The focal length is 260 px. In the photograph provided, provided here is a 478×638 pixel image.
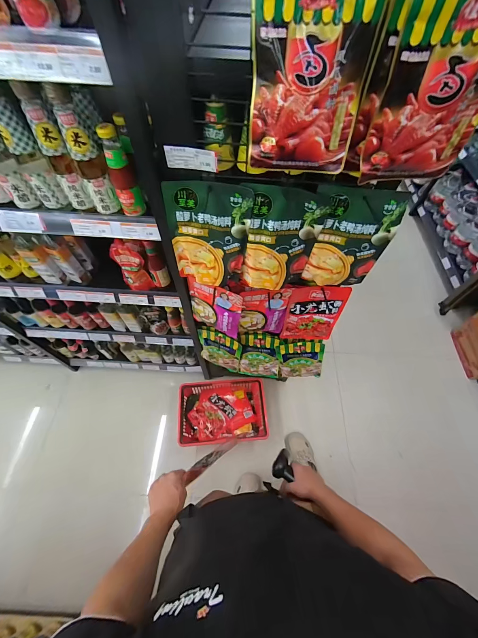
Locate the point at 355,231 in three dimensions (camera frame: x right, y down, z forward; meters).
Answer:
(0.246, -0.186, 0.554)

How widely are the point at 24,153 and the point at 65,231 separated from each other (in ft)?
0.558

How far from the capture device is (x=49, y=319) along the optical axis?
3.538 feet

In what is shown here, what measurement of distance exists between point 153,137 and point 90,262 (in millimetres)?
558

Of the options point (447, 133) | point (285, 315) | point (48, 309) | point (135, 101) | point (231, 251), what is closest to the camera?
point (447, 133)

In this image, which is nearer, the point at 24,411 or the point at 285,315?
the point at 285,315

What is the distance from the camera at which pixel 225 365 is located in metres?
1.133

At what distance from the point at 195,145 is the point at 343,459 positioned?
1482mm

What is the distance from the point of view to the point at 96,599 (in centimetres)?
35.0

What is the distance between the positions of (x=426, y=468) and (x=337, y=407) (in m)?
0.824

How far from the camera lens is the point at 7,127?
1.551 feet

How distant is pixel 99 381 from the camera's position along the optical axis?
1815 millimetres

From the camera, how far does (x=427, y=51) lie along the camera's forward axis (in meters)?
0.282

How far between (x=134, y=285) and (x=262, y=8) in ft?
2.325

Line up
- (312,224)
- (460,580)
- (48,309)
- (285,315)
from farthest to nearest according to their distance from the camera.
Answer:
(460,580) → (48,309) → (285,315) → (312,224)

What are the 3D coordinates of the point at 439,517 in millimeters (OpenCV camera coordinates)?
(1186, 1173, 1554)

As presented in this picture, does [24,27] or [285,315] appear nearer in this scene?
[24,27]

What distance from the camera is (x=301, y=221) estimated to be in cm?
56.4

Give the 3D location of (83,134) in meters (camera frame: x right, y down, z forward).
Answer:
(-0.280, -0.333, 0.475)

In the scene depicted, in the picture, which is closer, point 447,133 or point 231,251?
point 447,133

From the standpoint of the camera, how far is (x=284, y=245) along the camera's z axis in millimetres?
605

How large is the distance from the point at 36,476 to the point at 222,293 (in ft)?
5.017

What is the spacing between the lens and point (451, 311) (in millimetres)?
1710
